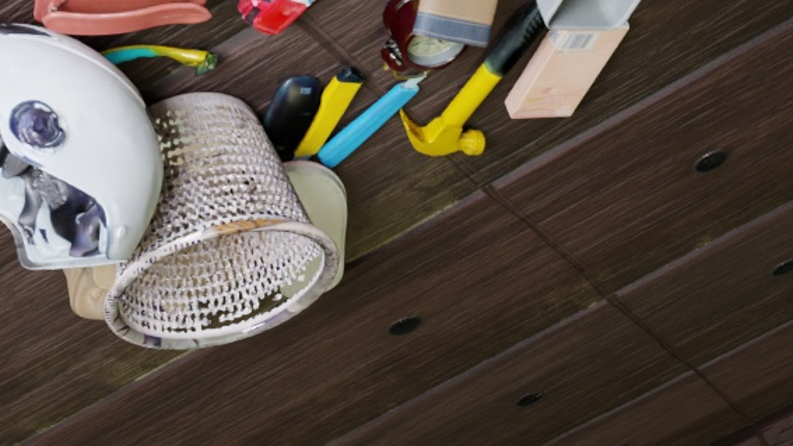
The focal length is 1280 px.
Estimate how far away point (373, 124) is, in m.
1.396
